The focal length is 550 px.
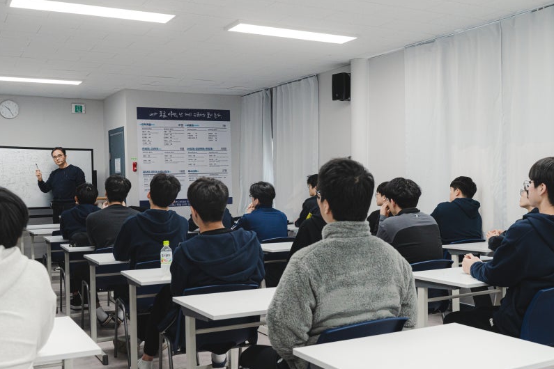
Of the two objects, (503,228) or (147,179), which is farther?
(147,179)

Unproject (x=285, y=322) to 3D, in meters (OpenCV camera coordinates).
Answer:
(0.03, 0.47, 1.84)

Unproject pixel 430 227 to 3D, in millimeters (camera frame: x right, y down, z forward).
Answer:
(1111, 312, 3983)

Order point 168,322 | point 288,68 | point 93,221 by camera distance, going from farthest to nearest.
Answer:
point 288,68
point 93,221
point 168,322

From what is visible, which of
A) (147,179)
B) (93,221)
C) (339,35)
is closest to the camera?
(93,221)

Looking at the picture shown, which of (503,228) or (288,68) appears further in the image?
(288,68)

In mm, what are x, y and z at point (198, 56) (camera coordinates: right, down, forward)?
(-943, -1529, 6578)

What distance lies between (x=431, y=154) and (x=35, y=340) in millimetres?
5172

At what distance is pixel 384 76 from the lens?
22.0ft

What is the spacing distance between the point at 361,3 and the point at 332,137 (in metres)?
3.08

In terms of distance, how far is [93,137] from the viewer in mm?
9810

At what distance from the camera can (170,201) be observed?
3.98 metres

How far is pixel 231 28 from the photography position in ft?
17.4

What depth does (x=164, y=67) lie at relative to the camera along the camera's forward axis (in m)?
7.14

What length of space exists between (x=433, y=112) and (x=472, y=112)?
0.50 meters

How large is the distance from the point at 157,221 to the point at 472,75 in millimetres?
3555

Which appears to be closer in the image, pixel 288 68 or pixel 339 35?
pixel 339 35

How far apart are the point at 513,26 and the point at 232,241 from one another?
3768 mm

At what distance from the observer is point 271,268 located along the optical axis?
4864 millimetres

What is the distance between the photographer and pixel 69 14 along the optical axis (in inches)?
189

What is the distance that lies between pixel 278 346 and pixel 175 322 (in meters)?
1.25

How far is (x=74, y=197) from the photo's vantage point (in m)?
8.81

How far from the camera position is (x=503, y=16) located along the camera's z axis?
17.0 ft
